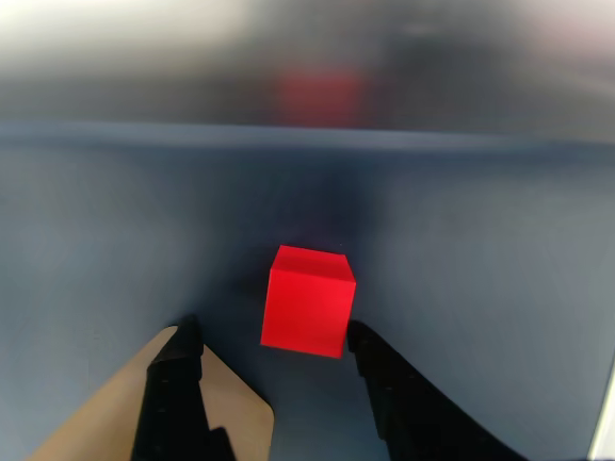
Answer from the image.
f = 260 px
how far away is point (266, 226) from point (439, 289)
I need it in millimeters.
81 millimetres
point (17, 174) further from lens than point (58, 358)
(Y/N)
N
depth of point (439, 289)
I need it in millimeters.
119 millimetres
